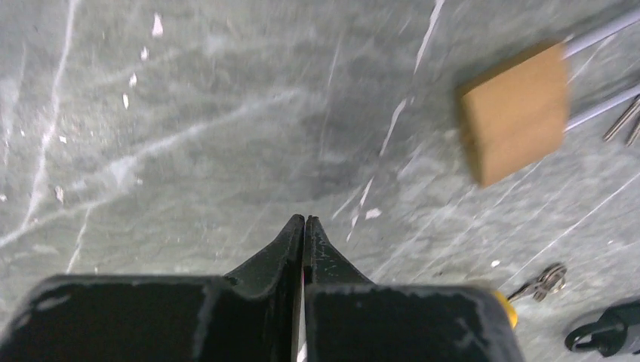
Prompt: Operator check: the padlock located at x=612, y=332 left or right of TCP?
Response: right

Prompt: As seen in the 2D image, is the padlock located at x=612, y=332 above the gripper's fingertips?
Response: no

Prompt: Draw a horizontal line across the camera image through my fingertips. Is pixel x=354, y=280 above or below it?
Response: below

